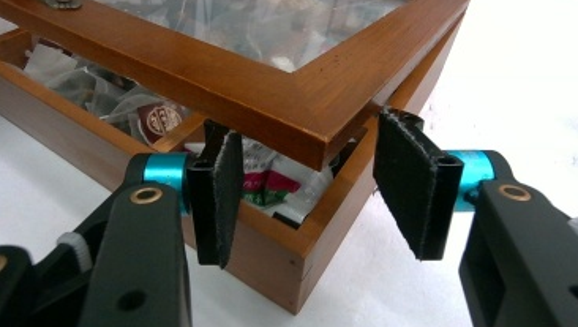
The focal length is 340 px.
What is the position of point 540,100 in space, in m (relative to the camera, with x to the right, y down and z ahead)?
(0.173, -0.043, 0.236)

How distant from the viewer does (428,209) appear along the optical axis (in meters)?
0.08

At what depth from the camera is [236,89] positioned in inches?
3.55

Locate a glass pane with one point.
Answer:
(264, 13)

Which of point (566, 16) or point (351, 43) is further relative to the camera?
point (566, 16)

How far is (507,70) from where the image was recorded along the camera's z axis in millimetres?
260

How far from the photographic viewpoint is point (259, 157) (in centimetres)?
12.5

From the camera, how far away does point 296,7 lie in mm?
197

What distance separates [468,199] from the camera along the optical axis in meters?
0.08

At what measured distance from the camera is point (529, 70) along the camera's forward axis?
261 millimetres

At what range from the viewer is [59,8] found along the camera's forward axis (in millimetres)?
134

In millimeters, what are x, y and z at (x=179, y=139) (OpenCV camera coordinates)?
(-41, -9, 126)

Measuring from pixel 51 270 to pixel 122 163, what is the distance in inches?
2.90

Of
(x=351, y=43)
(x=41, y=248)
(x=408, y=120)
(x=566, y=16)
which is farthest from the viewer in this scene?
(x=566, y=16)

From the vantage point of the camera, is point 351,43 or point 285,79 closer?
point 285,79

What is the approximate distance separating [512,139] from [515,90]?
56 millimetres

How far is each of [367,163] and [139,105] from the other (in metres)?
0.10

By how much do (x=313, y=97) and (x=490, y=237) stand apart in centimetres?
5.2
